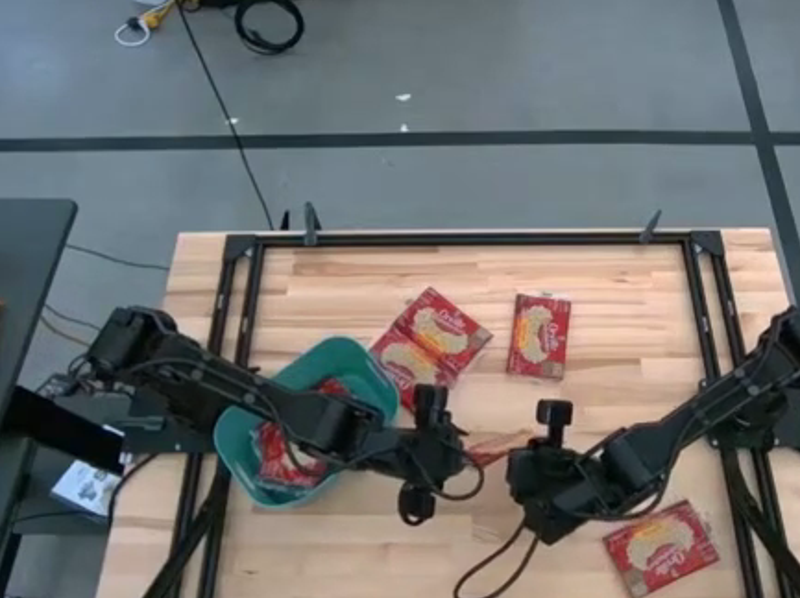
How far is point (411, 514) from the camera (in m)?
0.791
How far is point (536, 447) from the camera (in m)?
0.816
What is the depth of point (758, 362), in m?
0.637
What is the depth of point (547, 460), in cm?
76.1
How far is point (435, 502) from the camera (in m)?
0.793
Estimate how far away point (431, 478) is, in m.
0.801
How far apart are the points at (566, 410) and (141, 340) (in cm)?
53.8
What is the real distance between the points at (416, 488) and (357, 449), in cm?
14.7
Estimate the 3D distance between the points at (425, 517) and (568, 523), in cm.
20.8
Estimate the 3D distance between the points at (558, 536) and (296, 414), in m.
0.331
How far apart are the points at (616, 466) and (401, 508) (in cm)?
30.6
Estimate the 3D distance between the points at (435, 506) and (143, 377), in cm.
39.3
